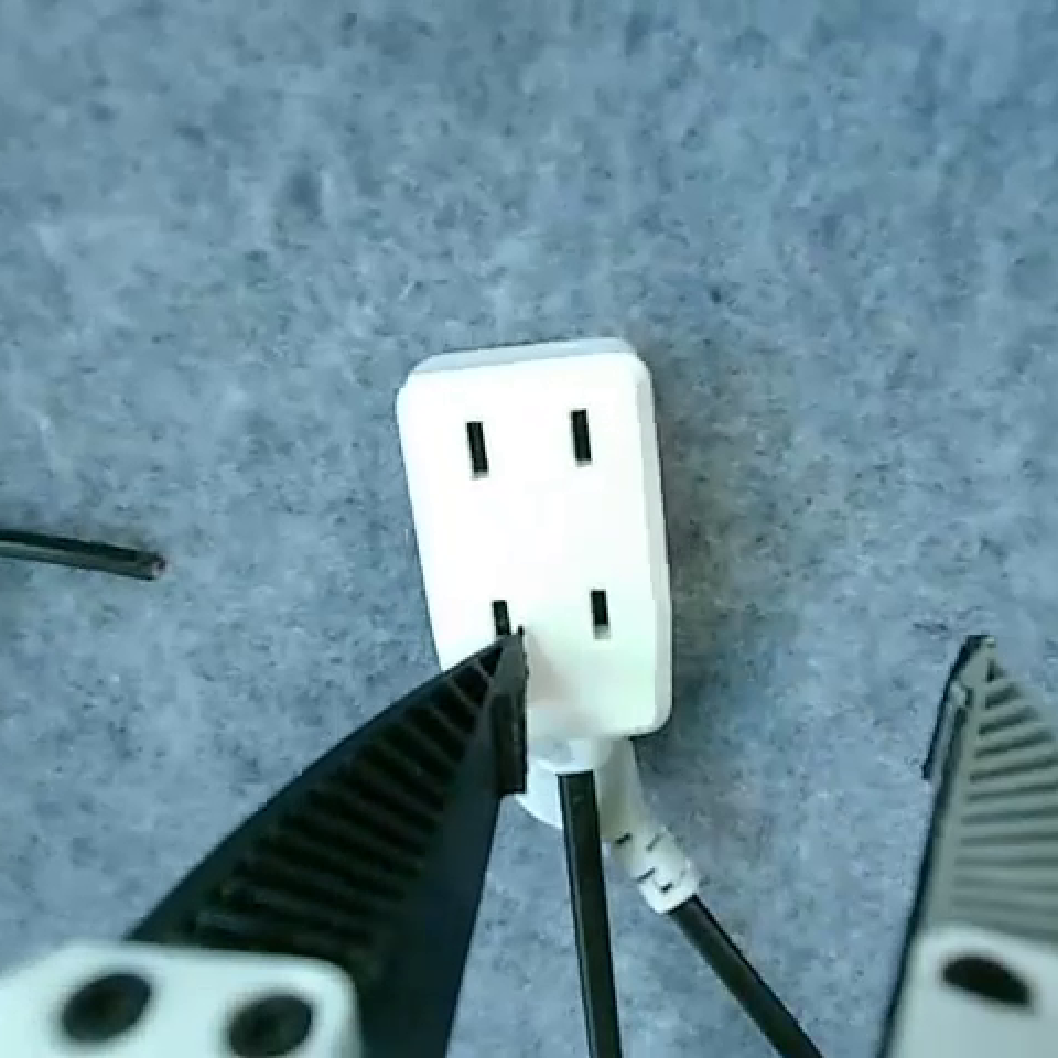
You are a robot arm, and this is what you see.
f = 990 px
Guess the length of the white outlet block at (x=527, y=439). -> Around 5.5 centimetres.
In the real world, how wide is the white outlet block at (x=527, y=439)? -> Around 3.2 centimetres.
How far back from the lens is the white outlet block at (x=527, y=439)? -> Around 12.3 centimetres.
